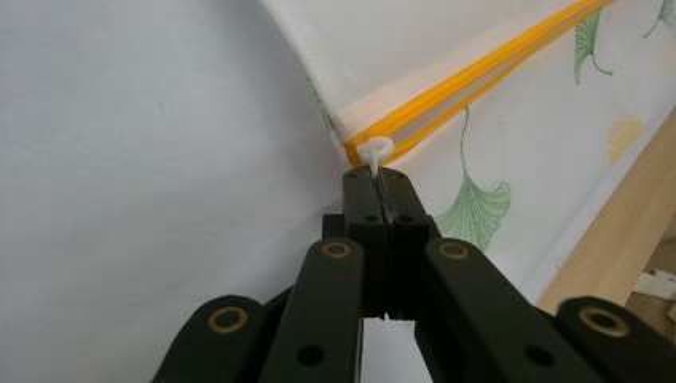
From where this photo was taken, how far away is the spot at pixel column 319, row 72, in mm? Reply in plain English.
Relative to the camera, the spot at pixel column 319, row 72 sits at a depth of 119 mm.

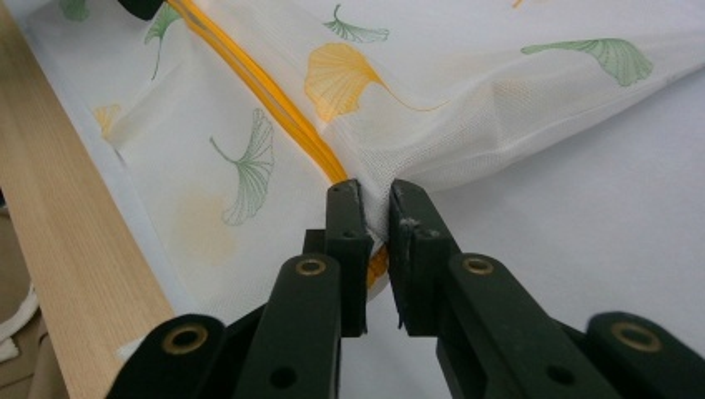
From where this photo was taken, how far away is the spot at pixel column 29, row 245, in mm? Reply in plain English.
Relative to the camera, the spot at pixel column 29, row 245 sits at a depth of 233 mm.

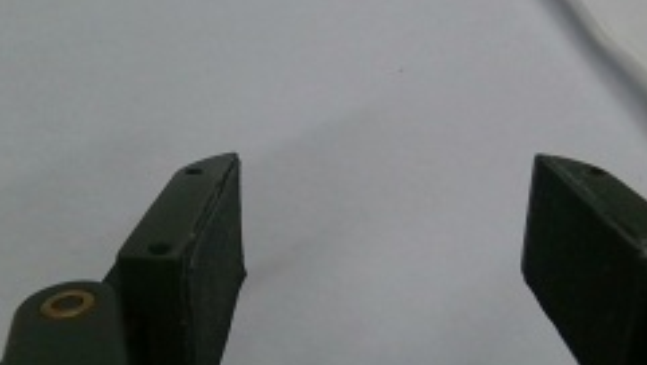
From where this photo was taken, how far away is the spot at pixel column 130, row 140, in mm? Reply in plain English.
Relative to the camera, the spot at pixel column 130, row 140 sits at a depth of 156 mm.

